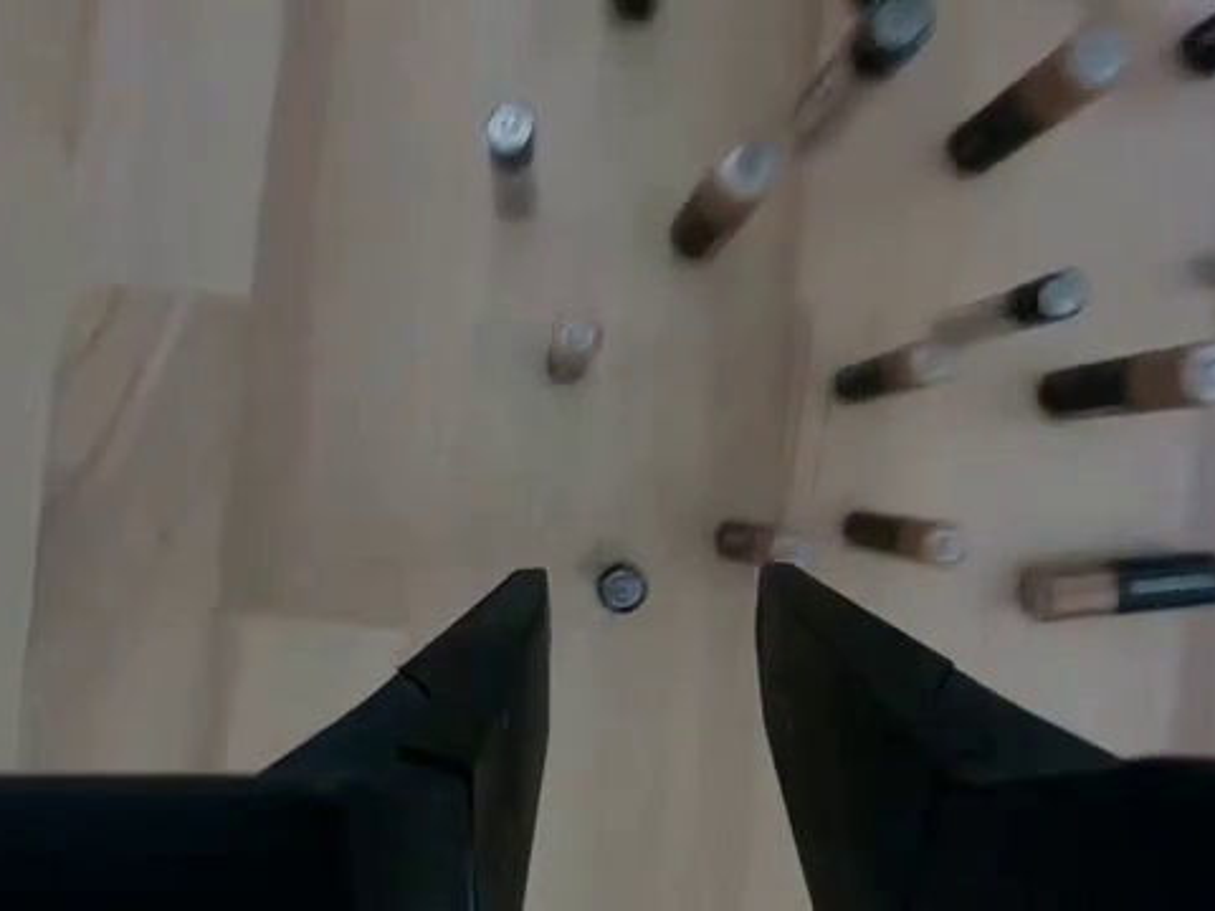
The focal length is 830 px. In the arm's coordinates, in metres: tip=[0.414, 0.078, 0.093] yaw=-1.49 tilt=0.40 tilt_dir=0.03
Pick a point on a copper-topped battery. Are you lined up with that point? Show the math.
Copper-topped battery: pixel (1150, 583)
Spot straight below the gripper: (592, 552)
Error right in the image ≈ 0.137 m
Error up in the image ≈ -0.007 m
Image right, in the arm's axes = (cos(yaw), sin(yaw)) = (cos(-1.49), sin(-1.49)) = (0.081, -0.997)
Image up, in the arm's axes = (-sin(yaw), cos(yaw)) = (0.997, 0.081)
Move = error right * image right + error up * image up = 0.137 * (0.081, -0.997) + (-0.007) * (0.997, 0.081) = (0.004, -0.137) m
New position = tip + move = (0.414, 0.078) + (0.004, -0.137) = (0.418, -0.059) m
Distance to move = sqrt(0.004^2 + (-0.137)^2) = 0.137 m
Lined up (within 0.02 m)? 0.137 >= 0.02, so no
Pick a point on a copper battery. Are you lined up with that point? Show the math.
Copper battery: pixel (1190, 375)
Spot straight below the gripper: (592, 552)
Error right in the image ≈ 0.119 m
Error up in the image ≈ 0.040 m
Image right, in the arm's axes = (cos(yaw), sin(yaw)) = (cos(-1.49), sin(-1.49)) = (0.081, -0.997)
Image up, in the arm's axes = (-sin(yaw), cos(yaw)) = (0.997, 0.081)
Move = error right * image right + error up * image up = 0.119 * (0.081, -0.997) + 0.040 * (0.997, 0.081) = (0.050, -0.115) m
New position = tip + move = (0.414, 0.078) + (0.050, -0.115) = (0.464, -0.037) m
Distance to move = sqrt(0.050^2 + (-0.115)^2) = 0.125 m
Lined up (within 0.02 m)? 0.125 >= 0.02, so no
